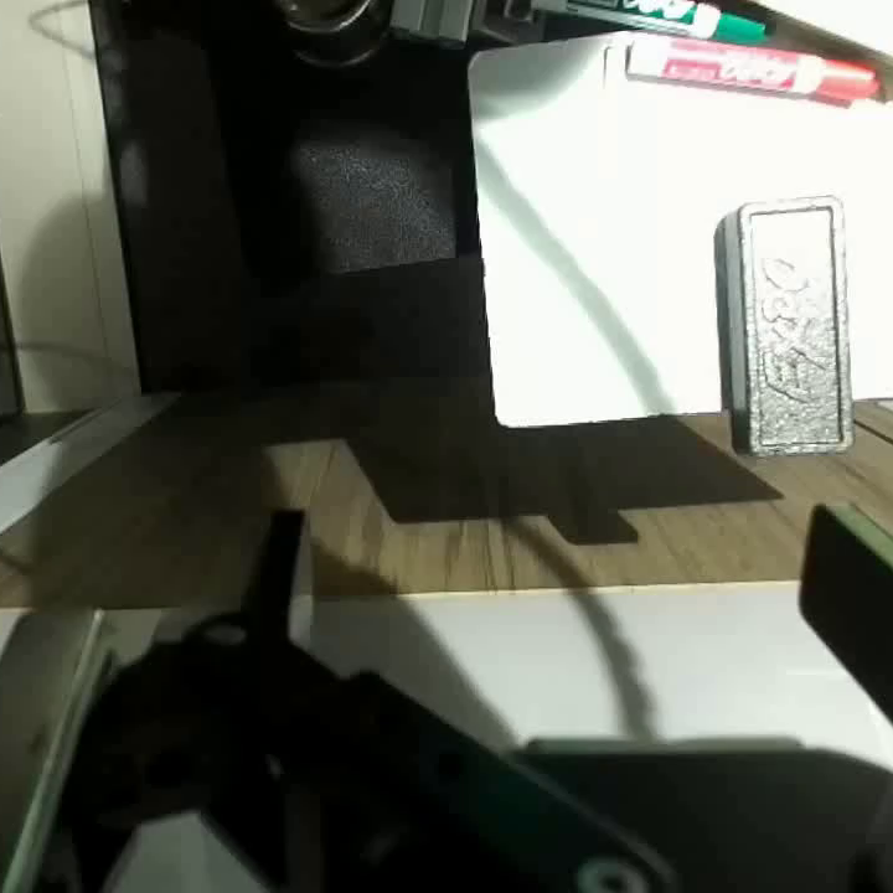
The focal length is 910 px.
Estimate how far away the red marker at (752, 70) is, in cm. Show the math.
Physical span: about 12.5 cm
Edge pixels: (625, 53), (880, 87)
Apparent span = sqrt((880 - 625)^2 + (87 - 53)^2) = 257 px
Depth = focal length * physical span / apparent span = 910 * 12.5 / 257 = 44.3 cm
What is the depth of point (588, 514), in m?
0.856
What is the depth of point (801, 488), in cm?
86.3
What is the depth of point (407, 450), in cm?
112.7
